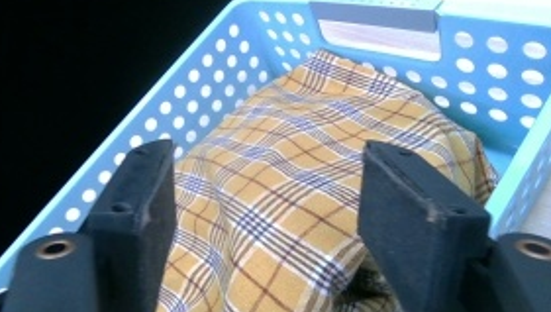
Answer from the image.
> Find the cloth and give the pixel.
(x=295, y=203)
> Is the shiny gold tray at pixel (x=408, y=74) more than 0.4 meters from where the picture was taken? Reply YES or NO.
shiny gold tray not found
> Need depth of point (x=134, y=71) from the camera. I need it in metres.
1.119 meters
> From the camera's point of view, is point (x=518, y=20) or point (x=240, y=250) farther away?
point (x=518, y=20)
